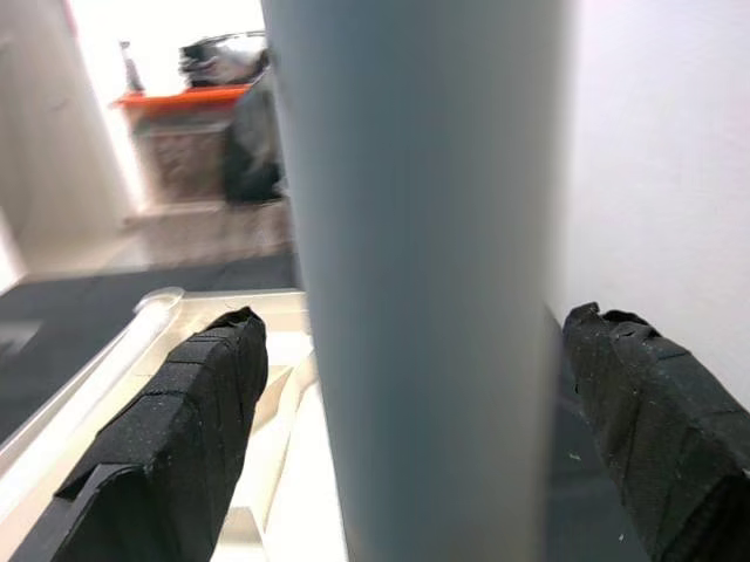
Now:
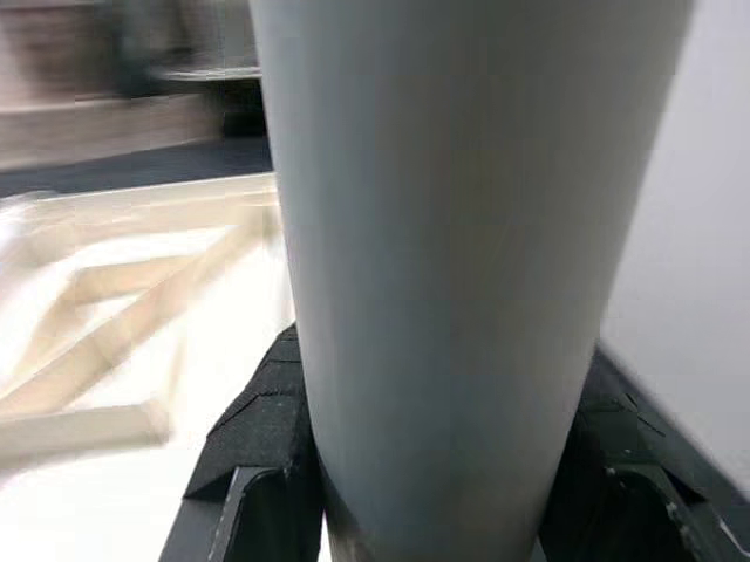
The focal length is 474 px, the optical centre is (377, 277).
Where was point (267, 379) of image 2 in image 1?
on the gripper
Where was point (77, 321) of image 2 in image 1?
hidden
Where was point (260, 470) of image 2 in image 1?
on the gripper
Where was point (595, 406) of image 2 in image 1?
on the gripper
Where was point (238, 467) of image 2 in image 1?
on the gripper
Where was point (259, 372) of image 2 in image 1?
on the gripper
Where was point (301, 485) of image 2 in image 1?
on the gripper
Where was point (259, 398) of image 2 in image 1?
on the gripper
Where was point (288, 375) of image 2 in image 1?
on the gripper
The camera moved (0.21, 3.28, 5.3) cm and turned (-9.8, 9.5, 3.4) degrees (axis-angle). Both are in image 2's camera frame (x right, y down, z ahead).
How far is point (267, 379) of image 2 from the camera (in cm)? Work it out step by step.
In image 1: it moves with the camera, so can't triangulate
Depth by eye ≈ 7.1 cm
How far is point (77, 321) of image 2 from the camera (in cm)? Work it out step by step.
In image 1: hidden, so can't triangulate
Depth by eye ≈ 33.9 cm
